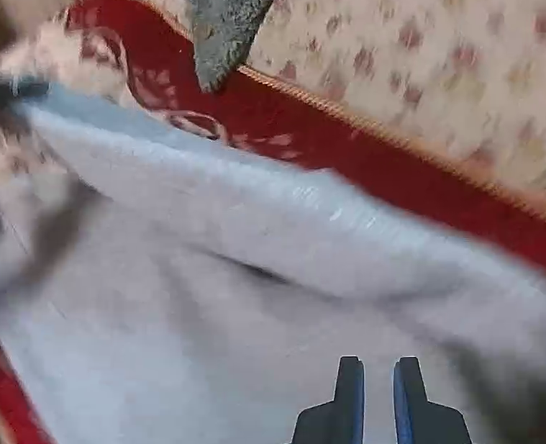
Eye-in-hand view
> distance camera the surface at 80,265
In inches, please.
~16.3 in
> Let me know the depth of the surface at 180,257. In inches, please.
~15.3 in
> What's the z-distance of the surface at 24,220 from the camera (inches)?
~19.8 in
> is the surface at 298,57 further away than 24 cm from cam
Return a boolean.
True
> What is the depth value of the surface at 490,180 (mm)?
~365 mm
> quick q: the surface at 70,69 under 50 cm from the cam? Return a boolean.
False
